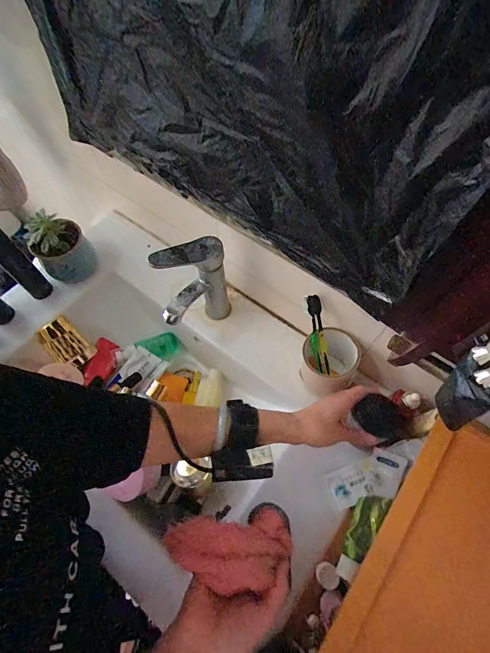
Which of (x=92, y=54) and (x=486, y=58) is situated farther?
(x=92, y=54)

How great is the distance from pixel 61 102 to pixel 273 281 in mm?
522

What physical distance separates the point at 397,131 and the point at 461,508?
365 millimetres

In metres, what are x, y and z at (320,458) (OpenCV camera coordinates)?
(0.114, 0.198, 0.508)

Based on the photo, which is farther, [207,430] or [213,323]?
[213,323]

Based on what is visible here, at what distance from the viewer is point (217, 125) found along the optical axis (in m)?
0.36

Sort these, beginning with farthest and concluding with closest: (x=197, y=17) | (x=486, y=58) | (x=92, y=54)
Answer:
(x=92, y=54), (x=197, y=17), (x=486, y=58)

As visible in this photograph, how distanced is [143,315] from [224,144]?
0.40m

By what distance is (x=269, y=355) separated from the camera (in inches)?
24.47

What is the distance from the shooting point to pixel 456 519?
0.34m

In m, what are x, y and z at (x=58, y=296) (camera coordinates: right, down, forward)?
(-0.354, -0.058, 0.640)

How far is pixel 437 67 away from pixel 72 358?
0.61 metres

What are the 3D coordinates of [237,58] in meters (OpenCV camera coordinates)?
(-0.007, -0.233, 0.293)

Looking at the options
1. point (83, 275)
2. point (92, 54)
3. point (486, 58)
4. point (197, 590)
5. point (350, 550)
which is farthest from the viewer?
point (83, 275)

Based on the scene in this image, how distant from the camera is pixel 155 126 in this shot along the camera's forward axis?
0.41m

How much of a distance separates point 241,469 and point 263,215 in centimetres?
30.6

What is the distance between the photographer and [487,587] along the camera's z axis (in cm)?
32.2

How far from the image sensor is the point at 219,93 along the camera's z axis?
0.33 m

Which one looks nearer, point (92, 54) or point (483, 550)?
point (483, 550)

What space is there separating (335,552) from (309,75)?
53.7 centimetres

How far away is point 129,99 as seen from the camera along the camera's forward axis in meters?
0.41

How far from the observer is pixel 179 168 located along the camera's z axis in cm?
45.6

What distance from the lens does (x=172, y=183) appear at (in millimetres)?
498
